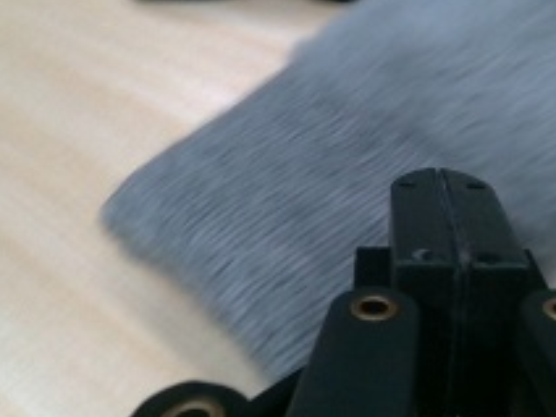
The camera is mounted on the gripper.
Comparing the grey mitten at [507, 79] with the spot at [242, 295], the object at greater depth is the grey mitten at [507, 79].
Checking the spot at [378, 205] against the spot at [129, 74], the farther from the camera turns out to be the spot at [129, 74].
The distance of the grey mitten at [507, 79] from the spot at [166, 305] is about 4.3 inches.
